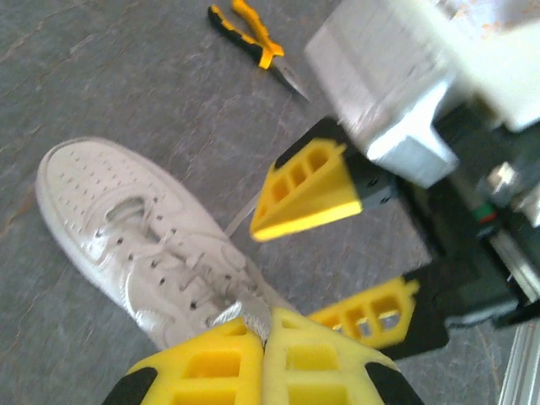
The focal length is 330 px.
Input: With the camera held level facing north, which way from centre lies the shoe, west or east?
Output: west
Input: Of right or left, which half of the picture lacks the shoe?
Output: right
